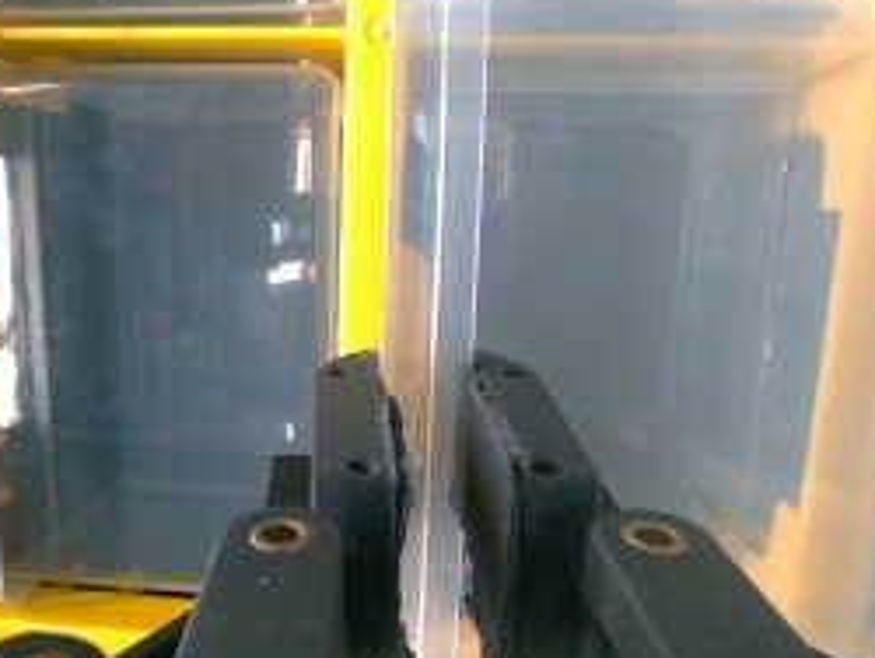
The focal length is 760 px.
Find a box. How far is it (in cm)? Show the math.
Location: (145, 173)
Opposite edges: (138, 68), (138, 589)
Span in the image = 589 - 68 = 521 px
Real span ≈ 11.4 cm
Depth = focal length · real span / span in the image = 760 · 11.4 / 521 = 16.6 cm
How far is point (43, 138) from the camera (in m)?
0.158
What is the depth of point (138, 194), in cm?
16.0
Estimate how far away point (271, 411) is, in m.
0.170
